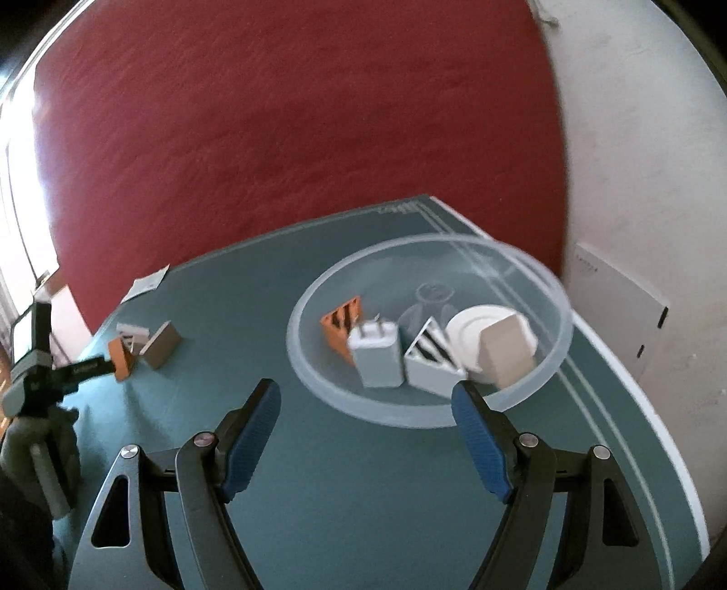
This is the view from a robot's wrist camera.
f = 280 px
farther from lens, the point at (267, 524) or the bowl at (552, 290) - The bowl at (552, 290).
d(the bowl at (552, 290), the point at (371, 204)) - 50.0 centimeters.
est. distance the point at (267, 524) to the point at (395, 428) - 10.1 centimeters.
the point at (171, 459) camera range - 6.1 centimeters.
